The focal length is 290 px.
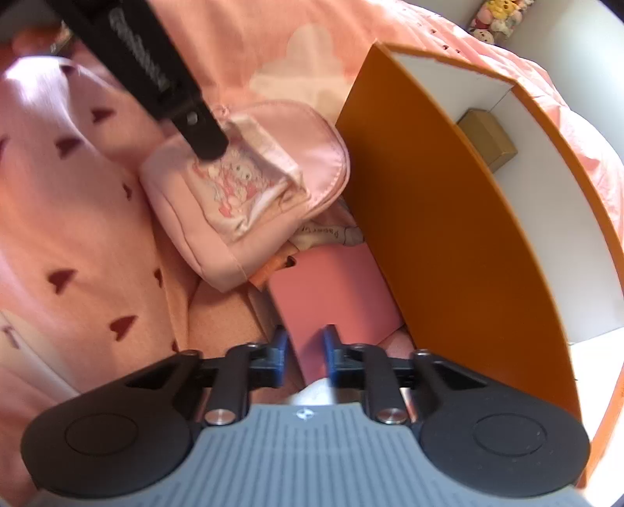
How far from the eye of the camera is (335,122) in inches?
8.03

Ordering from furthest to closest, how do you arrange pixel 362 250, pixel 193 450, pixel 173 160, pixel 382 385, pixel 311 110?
pixel 362 250 → pixel 311 110 → pixel 173 160 → pixel 382 385 → pixel 193 450

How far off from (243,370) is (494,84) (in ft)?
1.059

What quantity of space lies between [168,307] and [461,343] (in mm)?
169

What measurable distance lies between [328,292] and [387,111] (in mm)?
116

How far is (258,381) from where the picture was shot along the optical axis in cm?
9.4

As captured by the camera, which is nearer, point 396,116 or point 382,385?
point 382,385

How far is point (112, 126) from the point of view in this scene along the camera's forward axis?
0.115m

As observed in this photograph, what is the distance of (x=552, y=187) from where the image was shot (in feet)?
0.728

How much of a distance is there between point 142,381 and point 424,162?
0.516 feet

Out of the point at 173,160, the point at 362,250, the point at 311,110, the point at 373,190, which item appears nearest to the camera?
the point at 173,160

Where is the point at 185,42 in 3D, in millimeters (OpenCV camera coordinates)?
(-83, -149, 142)

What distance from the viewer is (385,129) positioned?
0.159 meters

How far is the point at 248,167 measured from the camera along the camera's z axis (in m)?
0.149

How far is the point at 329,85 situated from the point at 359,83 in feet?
0.252

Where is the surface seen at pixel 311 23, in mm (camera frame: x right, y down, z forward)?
(3, -209, 192)

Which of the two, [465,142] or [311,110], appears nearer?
[465,142]

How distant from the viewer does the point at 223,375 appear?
0.075 metres

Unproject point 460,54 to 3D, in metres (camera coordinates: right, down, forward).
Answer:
(0.297, -0.407, 0.405)

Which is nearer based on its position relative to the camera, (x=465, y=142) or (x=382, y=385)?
(x=382, y=385)

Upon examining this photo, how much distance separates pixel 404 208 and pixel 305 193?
6.1 centimetres

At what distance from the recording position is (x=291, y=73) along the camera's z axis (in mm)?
213

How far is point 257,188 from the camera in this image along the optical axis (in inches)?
5.87
